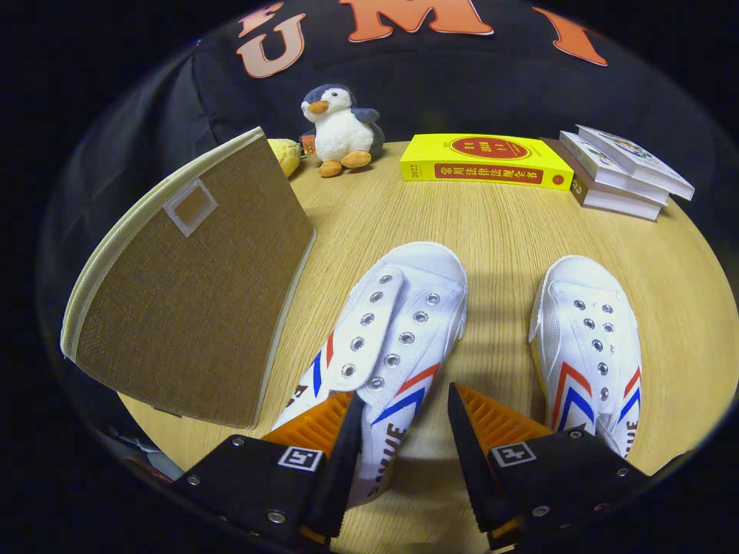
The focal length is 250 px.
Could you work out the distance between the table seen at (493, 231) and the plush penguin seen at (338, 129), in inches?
roughly 14.0 inches
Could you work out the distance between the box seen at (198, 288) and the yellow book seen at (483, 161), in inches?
roughly 14.5 inches
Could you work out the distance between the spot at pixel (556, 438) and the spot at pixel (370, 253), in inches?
roughly 9.5 inches
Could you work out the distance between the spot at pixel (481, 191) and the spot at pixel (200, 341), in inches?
roughly 14.2 inches
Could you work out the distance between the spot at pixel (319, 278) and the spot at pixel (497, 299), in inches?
roughly 6.8 inches
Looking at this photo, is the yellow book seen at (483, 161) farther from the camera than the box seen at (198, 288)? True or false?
true
